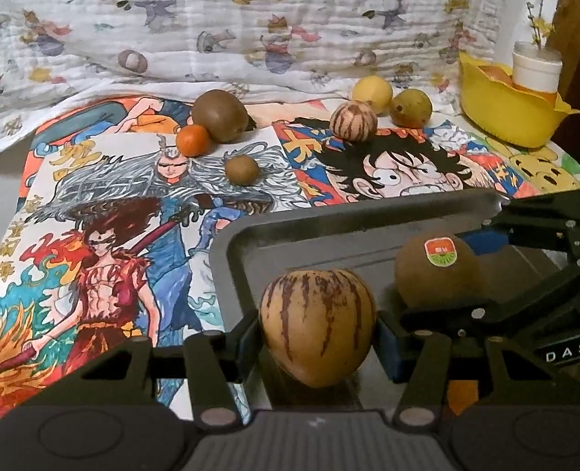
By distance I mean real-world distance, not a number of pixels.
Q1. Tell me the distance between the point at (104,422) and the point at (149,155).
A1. Around 29.7 cm

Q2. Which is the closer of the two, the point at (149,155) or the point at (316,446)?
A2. The point at (316,446)

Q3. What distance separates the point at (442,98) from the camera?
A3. Around 50.4 cm

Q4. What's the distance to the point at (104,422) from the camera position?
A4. Around 5.1 cm

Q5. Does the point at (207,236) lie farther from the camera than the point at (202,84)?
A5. No

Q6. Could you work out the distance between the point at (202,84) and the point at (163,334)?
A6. Around 31.5 cm

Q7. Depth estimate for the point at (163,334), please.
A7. Around 17.6 cm

